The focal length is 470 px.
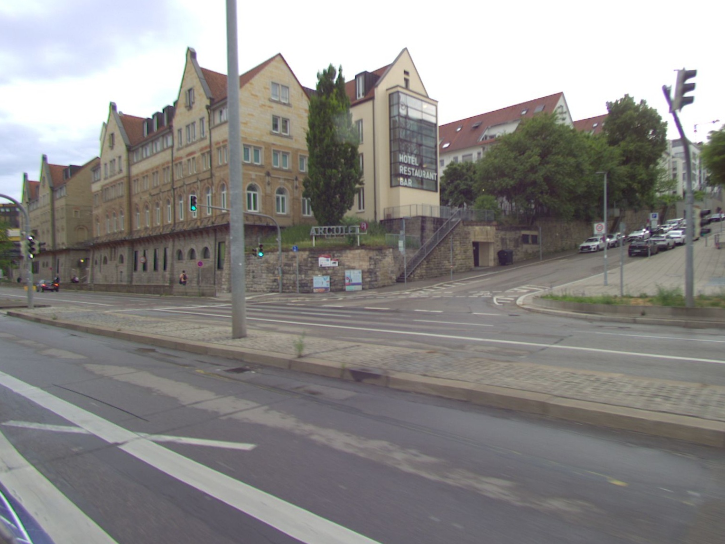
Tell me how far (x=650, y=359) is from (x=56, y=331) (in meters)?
15.1

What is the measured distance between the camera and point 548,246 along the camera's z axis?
51471mm

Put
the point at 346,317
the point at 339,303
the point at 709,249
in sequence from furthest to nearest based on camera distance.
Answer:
the point at 709,249
the point at 339,303
the point at 346,317

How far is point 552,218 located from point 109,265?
5318 centimetres

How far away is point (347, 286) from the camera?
3230 cm

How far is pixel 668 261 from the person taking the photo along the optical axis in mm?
34671

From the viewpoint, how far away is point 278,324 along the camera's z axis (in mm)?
15131

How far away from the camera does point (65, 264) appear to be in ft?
255

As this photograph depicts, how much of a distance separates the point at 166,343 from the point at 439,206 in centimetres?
3758

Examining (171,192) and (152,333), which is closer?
(152,333)

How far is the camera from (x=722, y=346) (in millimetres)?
9305

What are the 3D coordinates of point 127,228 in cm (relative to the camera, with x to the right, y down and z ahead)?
(-2702, -486, 5615)

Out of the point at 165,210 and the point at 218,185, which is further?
the point at 165,210

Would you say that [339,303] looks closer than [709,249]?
Yes

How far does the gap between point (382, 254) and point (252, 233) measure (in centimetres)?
1287

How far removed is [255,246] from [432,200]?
17.0m

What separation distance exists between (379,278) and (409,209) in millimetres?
11166

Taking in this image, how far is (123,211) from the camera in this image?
56.8m

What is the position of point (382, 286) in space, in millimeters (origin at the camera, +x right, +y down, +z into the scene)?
(1475, 958, 33308)

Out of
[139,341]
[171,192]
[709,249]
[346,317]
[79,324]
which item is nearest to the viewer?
[139,341]

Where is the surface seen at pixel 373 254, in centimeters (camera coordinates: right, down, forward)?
(82, -121, 3289)

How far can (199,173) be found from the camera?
1724 inches

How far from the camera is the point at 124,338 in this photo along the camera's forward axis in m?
11.9
